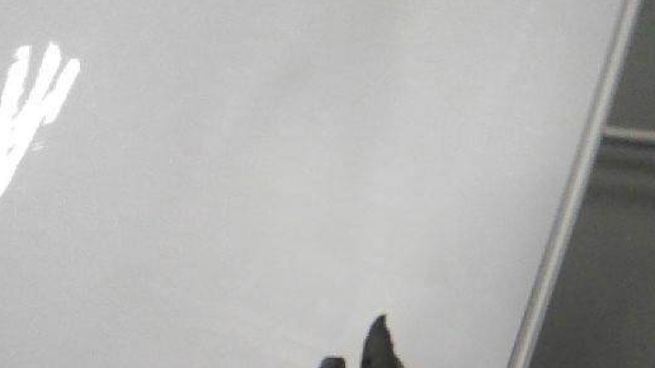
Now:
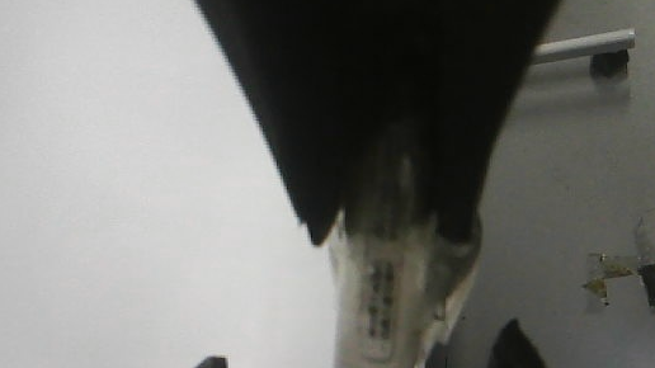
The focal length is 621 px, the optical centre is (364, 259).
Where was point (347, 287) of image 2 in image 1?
moved
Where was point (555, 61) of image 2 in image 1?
out of view
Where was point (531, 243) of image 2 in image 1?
[611, 329]
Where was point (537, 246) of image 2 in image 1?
[616, 335]
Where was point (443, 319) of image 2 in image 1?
moved
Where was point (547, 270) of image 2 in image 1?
[620, 362]
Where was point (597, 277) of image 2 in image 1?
out of view
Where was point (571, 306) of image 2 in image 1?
out of view
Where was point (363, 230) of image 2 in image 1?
moved
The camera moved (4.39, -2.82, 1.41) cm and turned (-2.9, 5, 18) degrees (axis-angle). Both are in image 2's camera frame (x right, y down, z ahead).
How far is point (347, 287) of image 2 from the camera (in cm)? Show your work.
Match in image 1: it moved, so can't triangulate
Estimated depth ≈ 10.2 cm
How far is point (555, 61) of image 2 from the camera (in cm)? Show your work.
Match in image 1: out of view, so can't triangulate
Estimated depth ≈ 117.6 cm
